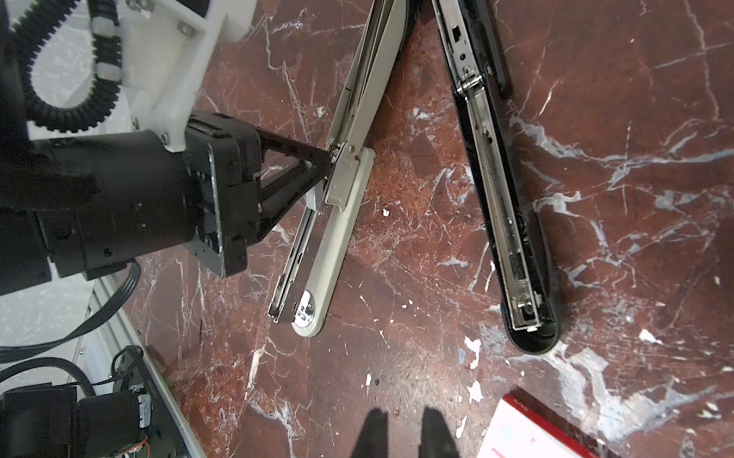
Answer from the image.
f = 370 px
> closer to camera: the spot at (x=10, y=179) or the beige stapler seen at (x=354, y=192)?
spot at (x=10, y=179)
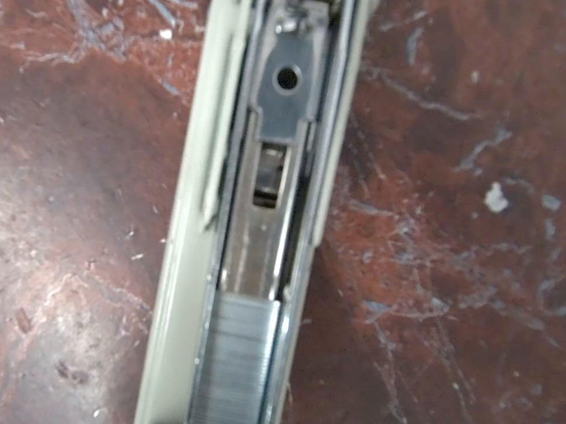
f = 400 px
> closer to camera: the spot at (x=555, y=376) or the spot at (x=21, y=402)?
spot at (x=21, y=402)
